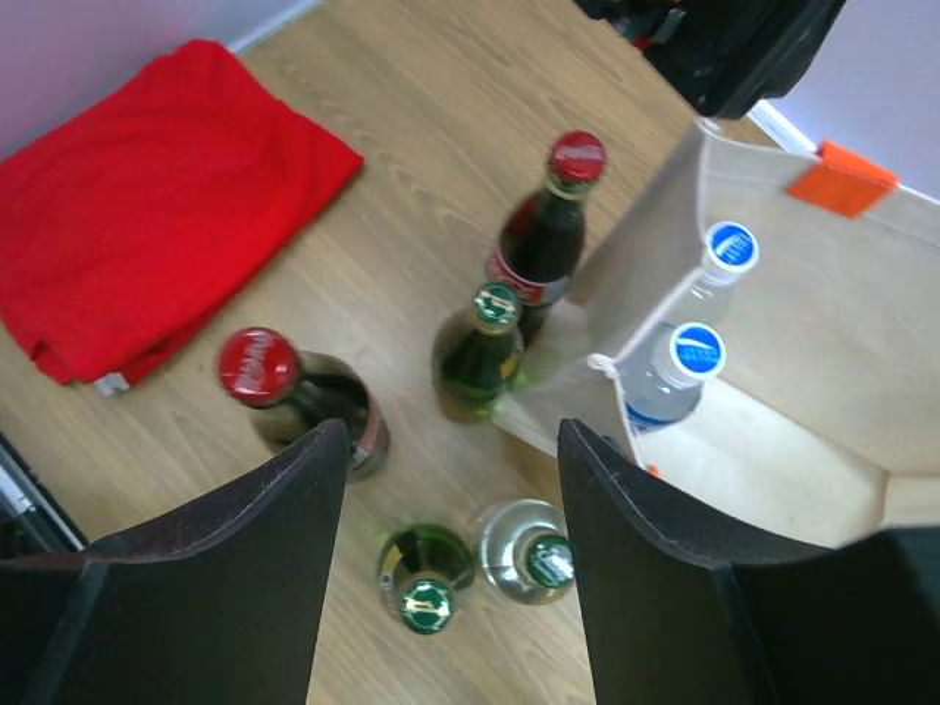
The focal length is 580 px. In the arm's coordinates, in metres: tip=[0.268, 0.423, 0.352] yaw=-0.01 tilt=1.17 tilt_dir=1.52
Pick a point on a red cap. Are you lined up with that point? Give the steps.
Red cap: pixel (259, 363)
Where the gripper would land if lowered straight down: (429, 500)
Gap right in the image ≈ -0.062 m
Gap up in the image ≈ 0.031 m
Image right, in the arm's axes = (cos(yaw), sin(yaw)) = (cos(-0.01), sin(-0.01)) = (1.000, -0.010)
Image up, in the arm's axes = (-sin(yaw), cos(yaw)) = (0.010, 1.000)
Move = gap right × image right + gap up × image up = -0.062 × (1.000, -0.010) + 0.031 × (0.010, 1.000) = (-0.062, 0.032) m
Target = tip + move = (0.268, 0.423) + (-0.062, 0.032) = (0.206, 0.455) m
Distance to move = √((-0.062)² + 0.032²) = 0.070 m
Lined up (within 0.02 m)? 0.070 ≥ 0.02, so no
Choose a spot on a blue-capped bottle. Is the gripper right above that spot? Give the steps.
Blue-capped bottle: pixel (664, 375)
Where the gripper would land if lowered straight down: (429, 500)
Gap right in the image ≈ 0.117 m
Gap up in the image ≈ 0.051 m
Image right, in the arm's axes = (cos(yaw), sin(yaw)) = (cos(-0.01), sin(-0.01)) = (1.000, -0.010)
Image up, in the arm's axes = (-sin(yaw), cos(yaw)) = (0.010, 1.000)
Move = gap right × image right + gap up × image up = 0.117 × (1.000, -0.010) + 0.051 × (0.010, 1.000) = (0.118, 0.050) m
Target = tip + move = (0.268, 0.423) + (0.118, 0.050) = (0.386, 0.473) m
Distance to move = √(0.118² + 0.050²) = 0.128 m
Lined up (within 0.02 m)? 0.128 ≥ 0.02, so no
